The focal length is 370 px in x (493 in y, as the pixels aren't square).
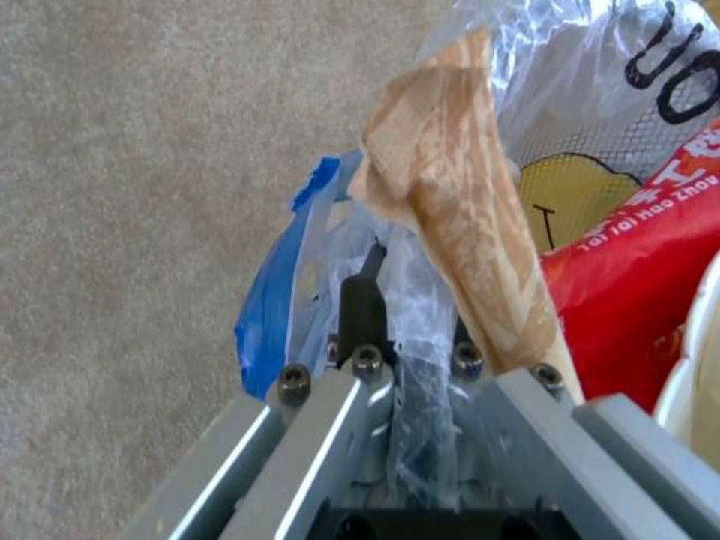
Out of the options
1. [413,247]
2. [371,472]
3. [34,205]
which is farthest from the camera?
[34,205]

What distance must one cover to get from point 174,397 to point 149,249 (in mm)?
117

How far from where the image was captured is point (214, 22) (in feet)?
1.505

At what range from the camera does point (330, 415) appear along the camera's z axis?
0.080m

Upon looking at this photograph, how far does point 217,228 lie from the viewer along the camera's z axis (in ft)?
1.343

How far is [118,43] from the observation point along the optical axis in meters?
0.403

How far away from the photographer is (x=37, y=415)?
0.311 m

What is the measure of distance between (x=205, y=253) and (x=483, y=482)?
368mm

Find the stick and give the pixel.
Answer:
(465, 225)

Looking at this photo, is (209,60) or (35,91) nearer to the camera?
(35,91)

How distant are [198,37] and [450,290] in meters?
0.456

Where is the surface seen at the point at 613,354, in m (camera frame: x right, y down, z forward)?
(0.108, 0.026, 0.154)

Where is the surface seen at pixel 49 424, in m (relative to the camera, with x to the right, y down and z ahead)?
(-0.268, 0.099, 0.314)

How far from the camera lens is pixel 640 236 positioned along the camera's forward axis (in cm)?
15.0

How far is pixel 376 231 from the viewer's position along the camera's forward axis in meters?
0.135

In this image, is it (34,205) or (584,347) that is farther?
(34,205)

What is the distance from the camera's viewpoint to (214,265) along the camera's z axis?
399 millimetres

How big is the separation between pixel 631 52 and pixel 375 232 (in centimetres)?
14.1
